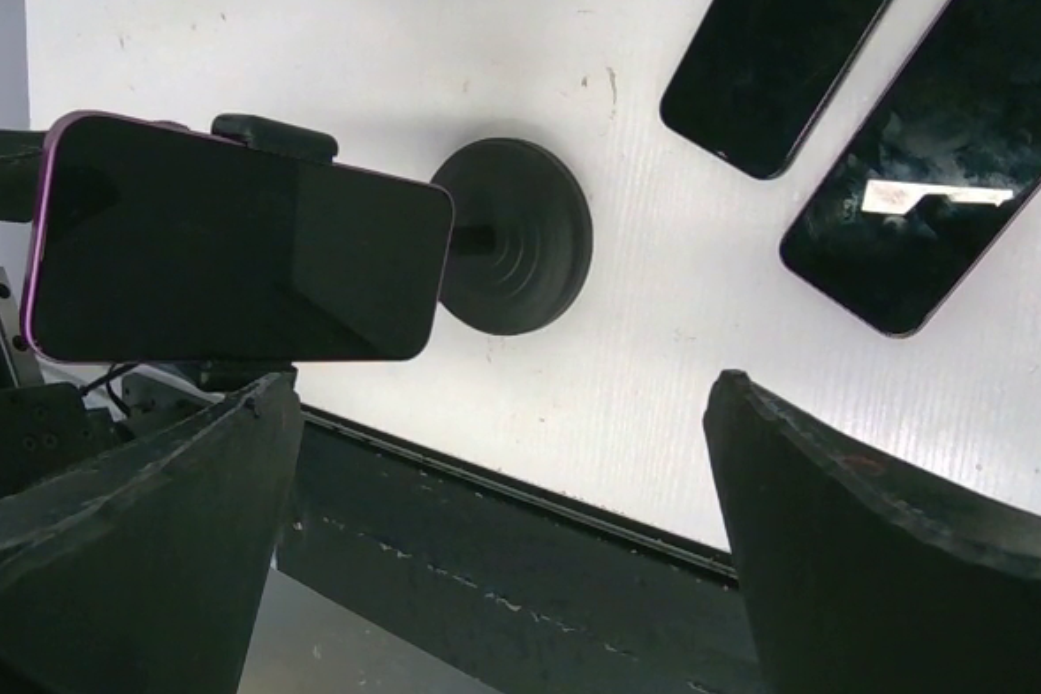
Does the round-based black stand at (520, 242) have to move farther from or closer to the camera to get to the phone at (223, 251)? closer
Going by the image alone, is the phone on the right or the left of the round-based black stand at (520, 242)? left
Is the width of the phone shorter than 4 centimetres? nope
